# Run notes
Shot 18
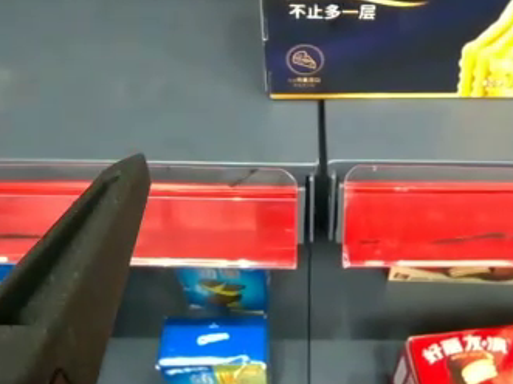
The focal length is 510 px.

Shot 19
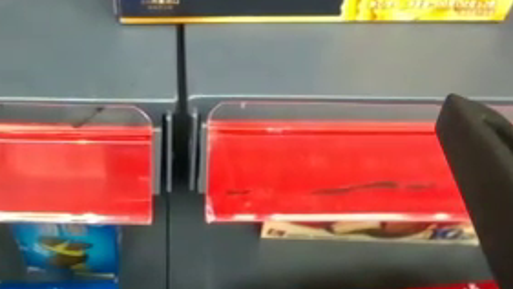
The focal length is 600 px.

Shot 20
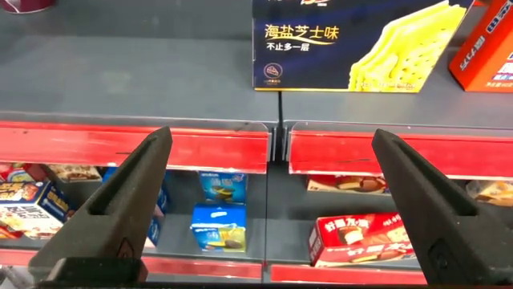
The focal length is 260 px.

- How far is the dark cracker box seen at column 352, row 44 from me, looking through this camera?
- 213 millimetres.
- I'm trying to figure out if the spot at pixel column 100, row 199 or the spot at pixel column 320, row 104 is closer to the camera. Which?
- The spot at pixel column 100, row 199.
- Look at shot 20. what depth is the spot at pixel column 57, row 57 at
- 302 millimetres.
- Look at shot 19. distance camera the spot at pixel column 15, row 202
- 218 millimetres.
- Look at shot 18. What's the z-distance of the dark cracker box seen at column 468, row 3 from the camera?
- 195 millimetres.
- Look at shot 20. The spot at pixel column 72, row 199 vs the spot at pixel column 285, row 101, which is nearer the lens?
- The spot at pixel column 285, row 101.
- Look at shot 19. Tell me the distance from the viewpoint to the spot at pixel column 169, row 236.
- 627 millimetres.
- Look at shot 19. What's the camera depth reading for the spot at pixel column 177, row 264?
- 611 millimetres.
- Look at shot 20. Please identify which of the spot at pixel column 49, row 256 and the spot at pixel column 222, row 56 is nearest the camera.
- The spot at pixel column 49, row 256.
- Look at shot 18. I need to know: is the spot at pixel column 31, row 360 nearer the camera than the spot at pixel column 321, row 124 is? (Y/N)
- Y.
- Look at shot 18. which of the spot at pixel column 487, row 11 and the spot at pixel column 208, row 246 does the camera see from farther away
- The spot at pixel column 208, row 246.
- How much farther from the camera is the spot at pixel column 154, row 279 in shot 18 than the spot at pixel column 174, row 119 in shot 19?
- 425 millimetres.
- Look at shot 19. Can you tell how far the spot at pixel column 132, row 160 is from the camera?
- 215 millimetres.
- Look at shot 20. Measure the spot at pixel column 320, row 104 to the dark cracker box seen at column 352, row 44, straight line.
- 55 millimetres.
